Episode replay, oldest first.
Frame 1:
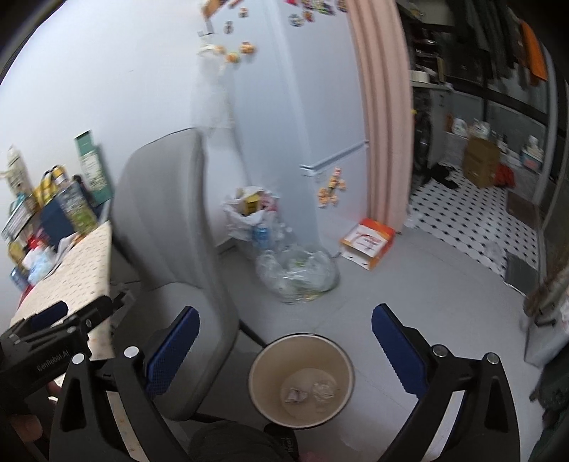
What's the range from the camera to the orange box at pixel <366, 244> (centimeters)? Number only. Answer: 111.0
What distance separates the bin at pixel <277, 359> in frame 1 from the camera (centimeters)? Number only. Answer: 53.2
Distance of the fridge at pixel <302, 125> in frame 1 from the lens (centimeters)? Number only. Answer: 70.1
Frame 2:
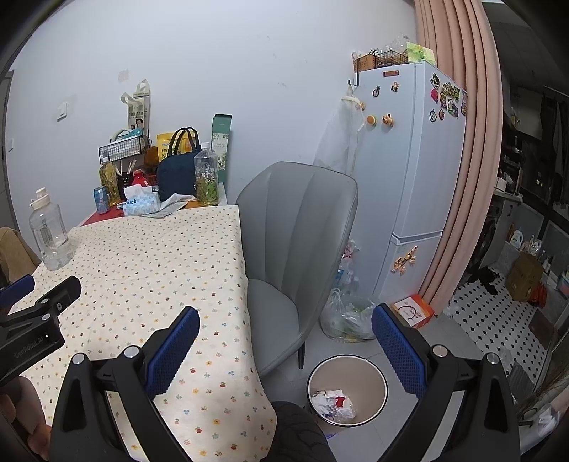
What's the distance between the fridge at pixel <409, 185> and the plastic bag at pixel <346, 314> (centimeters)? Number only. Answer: 70.2
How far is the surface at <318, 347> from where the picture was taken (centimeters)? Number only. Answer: 107.5
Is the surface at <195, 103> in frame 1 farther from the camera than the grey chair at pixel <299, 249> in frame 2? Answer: Yep
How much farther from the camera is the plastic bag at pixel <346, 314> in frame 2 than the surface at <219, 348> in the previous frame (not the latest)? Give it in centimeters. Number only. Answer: 55.2
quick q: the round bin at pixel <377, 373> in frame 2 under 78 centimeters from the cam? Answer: Yep
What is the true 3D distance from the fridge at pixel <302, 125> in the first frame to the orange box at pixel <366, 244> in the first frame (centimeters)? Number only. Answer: 69.9
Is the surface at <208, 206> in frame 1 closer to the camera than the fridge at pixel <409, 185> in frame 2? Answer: Nope
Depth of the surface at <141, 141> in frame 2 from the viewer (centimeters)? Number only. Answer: 80.6
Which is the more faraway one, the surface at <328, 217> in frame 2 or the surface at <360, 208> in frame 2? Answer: surface at <360, 208> in frame 2
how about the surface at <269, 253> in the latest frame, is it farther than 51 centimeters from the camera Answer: Yep
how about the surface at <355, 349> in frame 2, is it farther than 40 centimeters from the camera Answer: Yep
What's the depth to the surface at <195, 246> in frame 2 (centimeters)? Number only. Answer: 51.3
